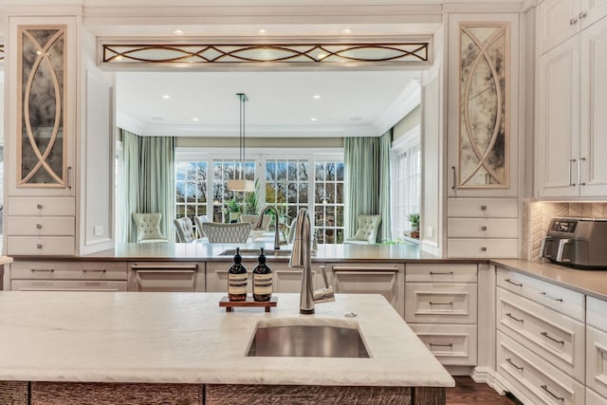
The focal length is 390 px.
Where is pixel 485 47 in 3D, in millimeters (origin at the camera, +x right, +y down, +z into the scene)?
(1261, -1073, 2680)

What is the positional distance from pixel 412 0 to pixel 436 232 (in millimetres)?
1653

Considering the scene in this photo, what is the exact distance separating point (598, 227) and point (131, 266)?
9.38 ft

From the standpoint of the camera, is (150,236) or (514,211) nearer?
(514,211)

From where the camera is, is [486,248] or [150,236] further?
[150,236]

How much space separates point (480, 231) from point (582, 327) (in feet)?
3.34

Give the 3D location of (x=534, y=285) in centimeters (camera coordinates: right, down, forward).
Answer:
(128, 46, 214)

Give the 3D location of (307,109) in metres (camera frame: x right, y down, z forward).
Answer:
(0.06, -1.34, 5.58)

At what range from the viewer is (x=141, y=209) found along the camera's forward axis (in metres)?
6.94

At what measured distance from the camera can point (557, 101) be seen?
2.33 meters

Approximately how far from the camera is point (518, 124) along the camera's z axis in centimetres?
264

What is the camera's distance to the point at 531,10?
2.61 metres

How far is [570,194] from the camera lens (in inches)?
86.7

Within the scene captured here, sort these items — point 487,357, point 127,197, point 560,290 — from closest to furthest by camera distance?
point 560,290 → point 487,357 → point 127,197

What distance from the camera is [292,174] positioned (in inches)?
281

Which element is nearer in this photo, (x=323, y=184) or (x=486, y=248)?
(x=486, y=248)

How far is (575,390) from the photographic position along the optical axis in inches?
70.3

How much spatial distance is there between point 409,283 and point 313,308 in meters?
1.44

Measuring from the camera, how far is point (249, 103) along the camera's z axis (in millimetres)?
5309

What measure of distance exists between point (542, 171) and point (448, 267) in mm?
861

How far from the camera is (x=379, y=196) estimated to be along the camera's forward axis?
6.89 metres

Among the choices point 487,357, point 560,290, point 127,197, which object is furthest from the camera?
point 127,197

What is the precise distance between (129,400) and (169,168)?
648 cm
